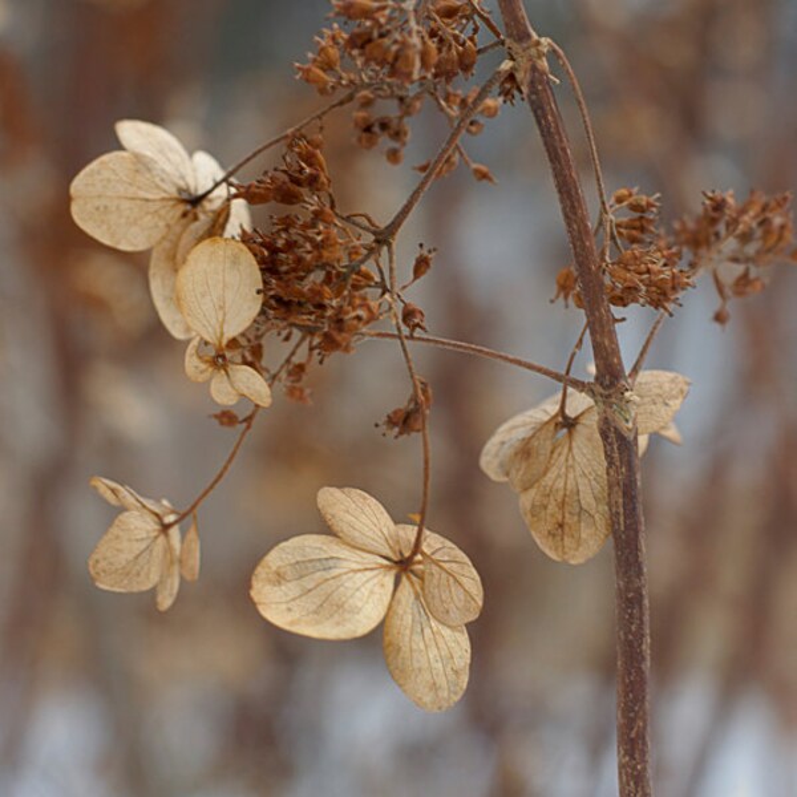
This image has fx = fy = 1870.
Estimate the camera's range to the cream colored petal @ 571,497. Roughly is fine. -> 26 centimetres
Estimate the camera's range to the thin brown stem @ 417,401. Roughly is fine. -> 25 centimetres
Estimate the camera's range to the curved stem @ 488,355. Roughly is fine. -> 25 centimetres
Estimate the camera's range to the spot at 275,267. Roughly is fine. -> 25 centimetres
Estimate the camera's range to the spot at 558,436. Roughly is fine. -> 27 centimetres
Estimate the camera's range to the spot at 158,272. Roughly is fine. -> 27 centimetres
